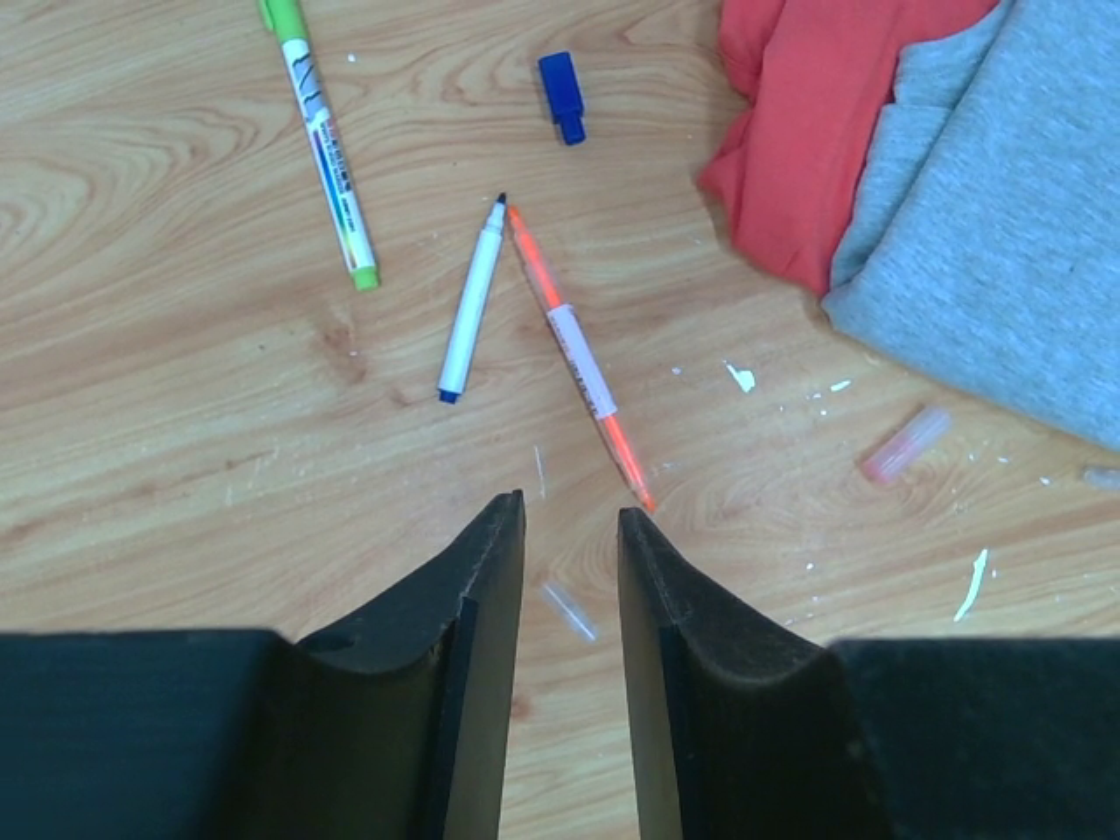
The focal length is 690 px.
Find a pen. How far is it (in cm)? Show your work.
Position in the image: (464, 333)
Opposite edges: (447, 401), (500, 194)
Size in the image = sqrt((500 - 447)^2 + (401 - 194)^2) = 214 px
True size ≈ 8.6 cm
Distance = focal length * true size / size in the image = 690 * 8.6 / 214 = 27.7 cm
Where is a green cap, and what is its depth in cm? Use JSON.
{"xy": [368, 279], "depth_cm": 27.4}
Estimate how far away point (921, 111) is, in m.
0.249
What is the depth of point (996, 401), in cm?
27.6
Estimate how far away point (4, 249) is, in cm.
27.7
